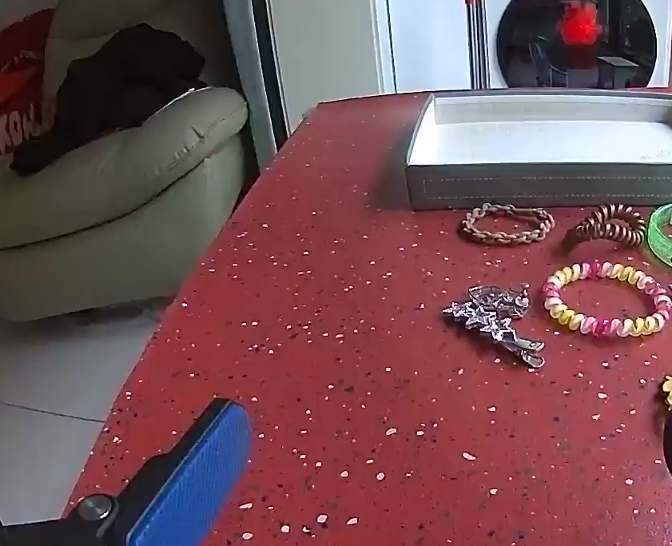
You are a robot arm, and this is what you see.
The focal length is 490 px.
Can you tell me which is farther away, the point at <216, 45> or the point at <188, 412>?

point at <216, 45>

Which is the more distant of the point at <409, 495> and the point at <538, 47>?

point at <538, 47>

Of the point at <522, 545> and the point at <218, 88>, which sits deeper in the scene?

point at <218, 88>

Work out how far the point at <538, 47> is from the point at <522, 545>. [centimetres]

142.1

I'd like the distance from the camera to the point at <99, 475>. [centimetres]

21.7

